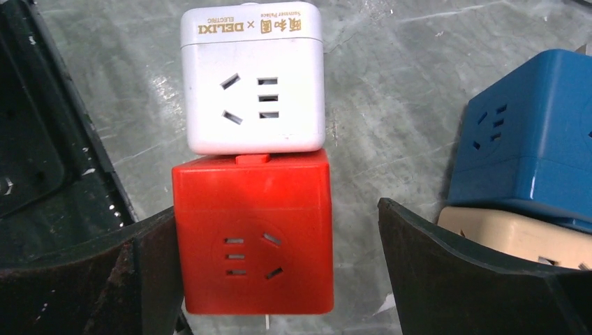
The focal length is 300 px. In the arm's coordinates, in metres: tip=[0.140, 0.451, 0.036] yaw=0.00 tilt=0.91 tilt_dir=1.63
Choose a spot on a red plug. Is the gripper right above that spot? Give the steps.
Red plug: at (253, 198)
Going straight down, the gripper lands at: (289, 204)
Error right in the image ~ -0.008 m
Error up in the image ~ 0.005 m
Image right, in the arm's axes = (cos(yaw), sin(yaw)) = (cos(0.00), sin(0.00)) = (1.000, 0.000)
Image up, in the arm's axes = (-sin(yaw), cos(yaw)) = (0.000, 1.000)
Move = error right * image right + error up * image up = -0.008 * (1.000, 0.000) + 0.005 * (0.000, 1.000) = (-0.008, 0.005) m
Target = tip + move = (0.140, 0.451) + (-0.008, 0.005) = (0.132, 0.456) m
Length of the move = sqrt((-0.008)**2 + 0.005**2) = 0.009 m
Lined up (within 0.02 m)? 0.009 < 0.02, so yes
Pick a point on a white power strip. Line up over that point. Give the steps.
White power strip: at (253, 76)
Going straight down, the gripper lands at: (289, 204)
Error right in the image ~ -0.009 m
Error up in the image ~ 0.051 m
Image right, in the arm's axes = (cos(yaw), sin(yaw)) = (cos(0.00), sin(0.00)) = (1.000, 0.000)
Image up, in the arm's axes = (-sin(yaw), cos(yaw)) = (0.000, 1.000)
Move = error right * image right + error up * image up = -0.009 * (1.000, 0.000) + 0.051 * (0.000, 1.000) = (-0.009, 0.051) m
Target = tip + move = (0.140, 0.451) + (-0.009, 0.051) = (0.131, 0.502) m
Length of the move = sqrt((-0.009)**2 + 0.051**2) = 0.052 m
Lined up to begin with (within 0.02 m)? 0.052 >= 0.02, so no
